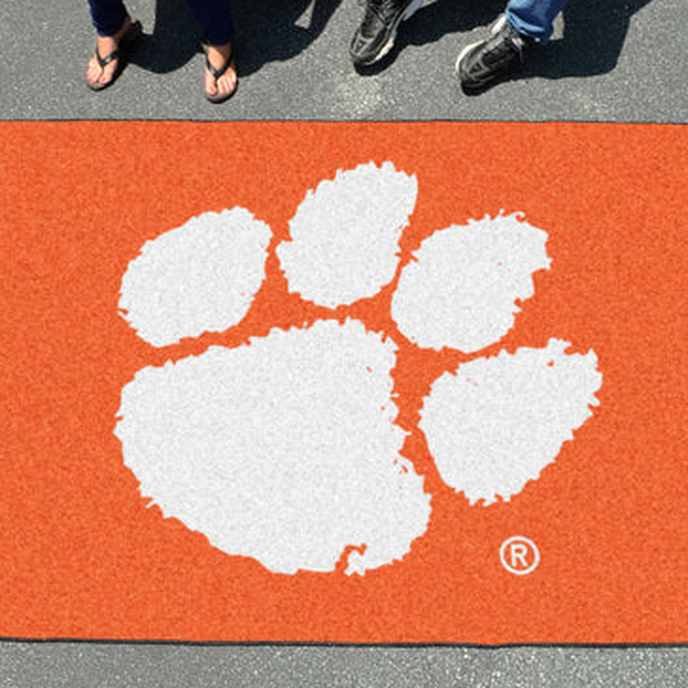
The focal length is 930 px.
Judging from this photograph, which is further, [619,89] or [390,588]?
[619,89]

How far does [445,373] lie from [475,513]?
10.5 inches

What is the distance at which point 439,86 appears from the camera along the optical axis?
201 cm

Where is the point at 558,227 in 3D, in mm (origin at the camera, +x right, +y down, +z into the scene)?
(424, -230, 1850)

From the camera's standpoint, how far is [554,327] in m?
1.75

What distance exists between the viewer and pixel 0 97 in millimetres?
2009

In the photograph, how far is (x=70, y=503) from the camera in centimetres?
160

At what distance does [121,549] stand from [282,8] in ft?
4.13

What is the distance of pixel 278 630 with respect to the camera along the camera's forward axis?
4.94 feet

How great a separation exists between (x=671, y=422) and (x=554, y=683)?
1.66 ft

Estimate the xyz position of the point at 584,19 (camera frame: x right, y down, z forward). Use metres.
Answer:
(0.54, -0.73, 2.10)

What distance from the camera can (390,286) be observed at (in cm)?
180

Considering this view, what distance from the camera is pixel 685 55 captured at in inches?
81.2

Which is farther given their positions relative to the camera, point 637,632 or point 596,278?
point 596,278

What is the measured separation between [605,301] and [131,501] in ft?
3.11

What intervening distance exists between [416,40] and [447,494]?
1042mm

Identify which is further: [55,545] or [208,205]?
[208,205]

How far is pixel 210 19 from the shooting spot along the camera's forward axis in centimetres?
190

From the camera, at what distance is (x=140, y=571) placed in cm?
155

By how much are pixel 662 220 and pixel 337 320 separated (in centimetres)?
68

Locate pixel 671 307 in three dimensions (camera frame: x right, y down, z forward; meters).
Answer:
(0.62, -0.07, 1.77)
